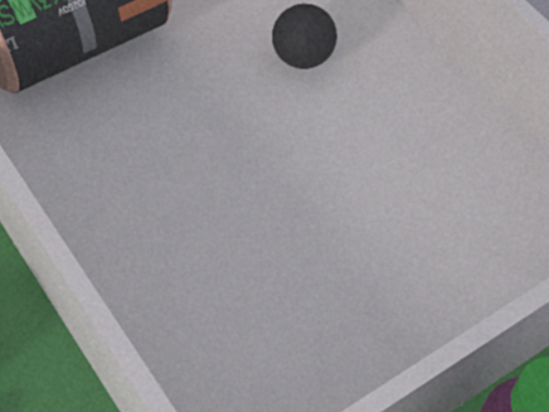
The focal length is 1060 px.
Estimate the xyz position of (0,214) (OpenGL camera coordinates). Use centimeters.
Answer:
(-14.9, -0.5, -57.7)

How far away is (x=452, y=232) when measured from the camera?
59.6 centimetres

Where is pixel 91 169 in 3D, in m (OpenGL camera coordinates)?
(-0.105, 0.021, -0.609)

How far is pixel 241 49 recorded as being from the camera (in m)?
0.664

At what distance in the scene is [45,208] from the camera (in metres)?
0.593

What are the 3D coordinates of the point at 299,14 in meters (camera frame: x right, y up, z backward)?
(0.015, 0.114, -0.629)

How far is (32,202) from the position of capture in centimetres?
51.0

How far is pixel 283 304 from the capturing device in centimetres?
56.7

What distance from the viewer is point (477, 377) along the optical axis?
52.0cm

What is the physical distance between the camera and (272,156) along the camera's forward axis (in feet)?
2.032

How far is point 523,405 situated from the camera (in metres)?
0.423

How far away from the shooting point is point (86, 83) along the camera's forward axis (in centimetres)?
64.3
